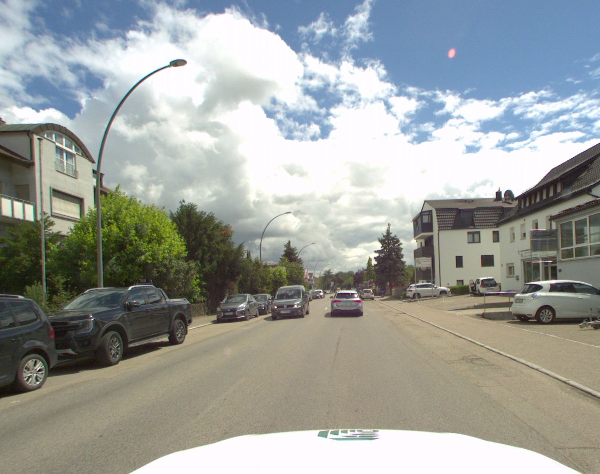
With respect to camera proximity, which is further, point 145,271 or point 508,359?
point 145,271

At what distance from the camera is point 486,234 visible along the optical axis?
42246 mm

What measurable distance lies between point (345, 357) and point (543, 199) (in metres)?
30.0

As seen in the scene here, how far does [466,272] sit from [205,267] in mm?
30608

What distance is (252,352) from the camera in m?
9.17

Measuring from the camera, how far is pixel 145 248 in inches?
761

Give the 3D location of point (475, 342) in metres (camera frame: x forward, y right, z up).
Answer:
(9.39, 4.73, -2.78)

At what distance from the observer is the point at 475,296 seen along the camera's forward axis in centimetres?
2963

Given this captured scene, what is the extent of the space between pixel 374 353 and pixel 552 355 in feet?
12.3

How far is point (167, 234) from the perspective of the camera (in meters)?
20.3

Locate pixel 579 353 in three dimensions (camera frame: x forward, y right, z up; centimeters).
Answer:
(668, 558, -227)

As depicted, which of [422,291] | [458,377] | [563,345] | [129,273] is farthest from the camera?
[422,291]

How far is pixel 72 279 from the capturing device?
19642 mm

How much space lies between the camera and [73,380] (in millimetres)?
7438

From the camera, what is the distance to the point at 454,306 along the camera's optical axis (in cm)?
2267

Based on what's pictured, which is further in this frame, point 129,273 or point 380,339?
point 129,273

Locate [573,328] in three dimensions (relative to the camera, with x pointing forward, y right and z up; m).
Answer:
(10.13, 8.21, -2.68)

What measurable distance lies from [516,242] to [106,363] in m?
34.2

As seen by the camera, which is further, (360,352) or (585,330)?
(585,330)

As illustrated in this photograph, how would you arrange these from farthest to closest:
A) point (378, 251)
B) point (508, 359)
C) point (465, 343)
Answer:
1. point (378, 251)
2. point (465, 343)
3. point (508, 359)

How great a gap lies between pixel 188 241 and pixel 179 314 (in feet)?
47.1

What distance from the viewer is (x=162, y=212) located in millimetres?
22443

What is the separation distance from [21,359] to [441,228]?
138ft
